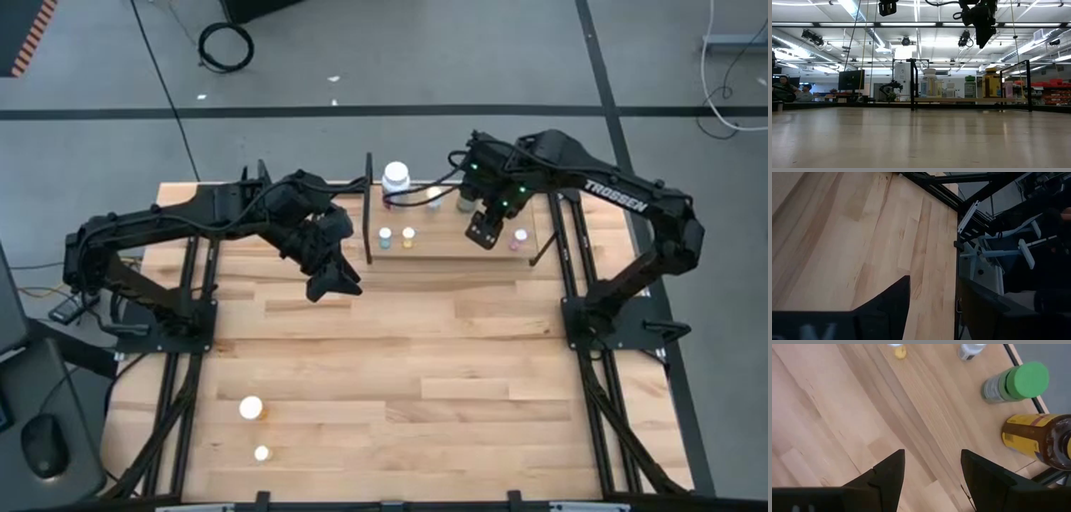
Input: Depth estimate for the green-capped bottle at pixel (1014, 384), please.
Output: 18.9 cm
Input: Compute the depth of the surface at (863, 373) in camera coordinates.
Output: 32.0 cm
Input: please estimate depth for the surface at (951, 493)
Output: 35.2 cm
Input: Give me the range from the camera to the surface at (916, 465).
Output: 34.4 cm
